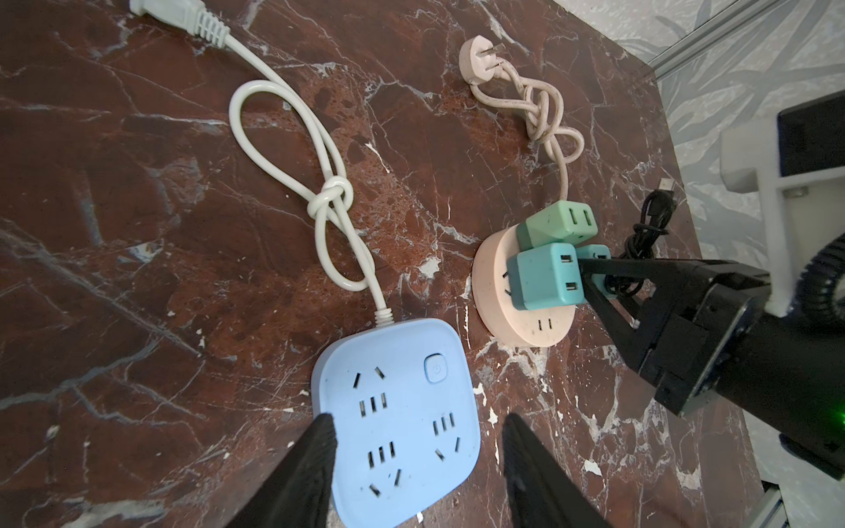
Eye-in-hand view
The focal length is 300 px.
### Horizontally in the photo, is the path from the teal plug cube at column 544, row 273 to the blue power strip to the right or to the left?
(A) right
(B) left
B

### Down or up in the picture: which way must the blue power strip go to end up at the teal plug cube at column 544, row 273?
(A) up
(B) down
A

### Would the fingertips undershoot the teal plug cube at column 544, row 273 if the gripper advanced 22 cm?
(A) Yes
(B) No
B

